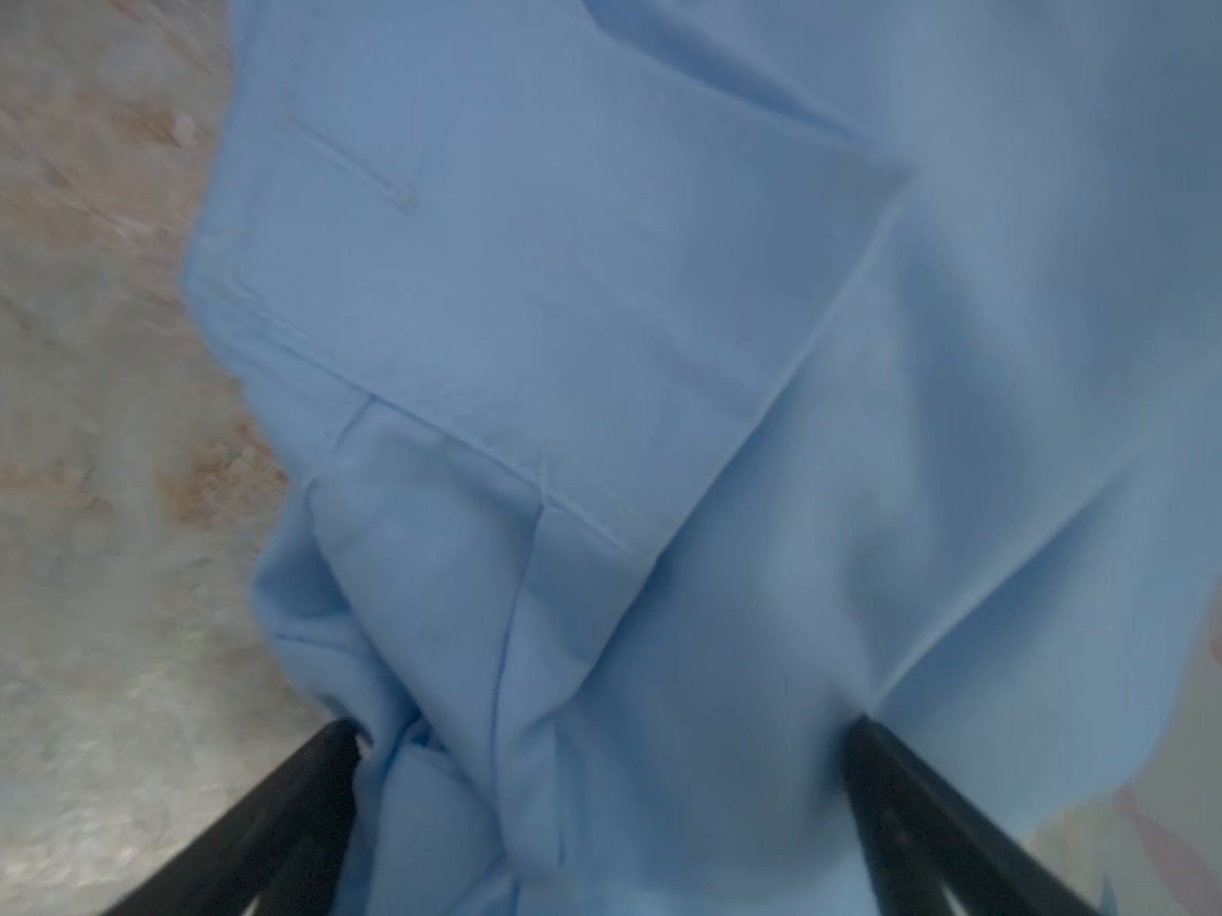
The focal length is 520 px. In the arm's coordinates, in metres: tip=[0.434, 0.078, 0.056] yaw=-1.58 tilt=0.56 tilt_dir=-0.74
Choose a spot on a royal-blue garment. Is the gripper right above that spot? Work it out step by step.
Royal-blue garment: at (751, 336)
Where the gripper would land: (537, 655)
Offset right in the picture ≈ 0.015 m
Offset up in the picture ≈ 0.067 m
Picture right, in the arm's axes = (cos(yaw), sin(yaw)) = (cos(-1.58), sin(-1.58)) = (-0.009, -1.000)
Picture up, in the arm's axes = (-sin(yaw), cos(yaw)) = (1.000, -0.009)
Move = offset right × picture right + offset up × picture up = 0.015 × (-0.009, -1.000) + 0.067 × (1.000, -0.009) = (0.067, -0.016) m
Goal = tip + move = (0.434, 0.078) + (0.067, -0.016) = (0.501, 0.062) m
Length of the move = √(0.067² + (-0.016)²) = 0.069 m
Lined up (within 0.02 m)? 0.069 ≥ 0.02, so no
